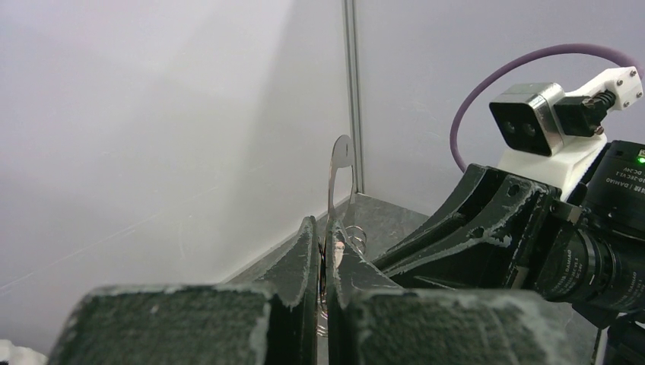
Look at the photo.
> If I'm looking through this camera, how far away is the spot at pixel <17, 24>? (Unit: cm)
around 46.8 centimetres
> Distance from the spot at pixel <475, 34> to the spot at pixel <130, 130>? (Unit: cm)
around 76.1 centimetres
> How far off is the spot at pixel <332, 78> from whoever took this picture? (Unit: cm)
around 97.0 centimetres
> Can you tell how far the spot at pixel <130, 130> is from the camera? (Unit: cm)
around 61.0 centimetres
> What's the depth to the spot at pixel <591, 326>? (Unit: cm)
around 62.3 centimetres
